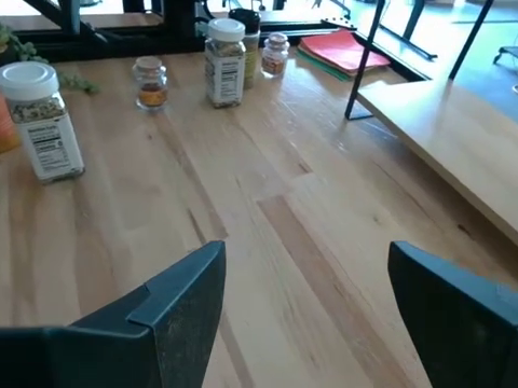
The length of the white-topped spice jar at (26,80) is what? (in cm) The true length of the white-topped spice jar at (26,80), not its pixel size, is 10.8 cm.
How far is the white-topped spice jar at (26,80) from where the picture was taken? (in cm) The distance from the camera to the white-topped spice jar at (26,80) is 28.6 cm.
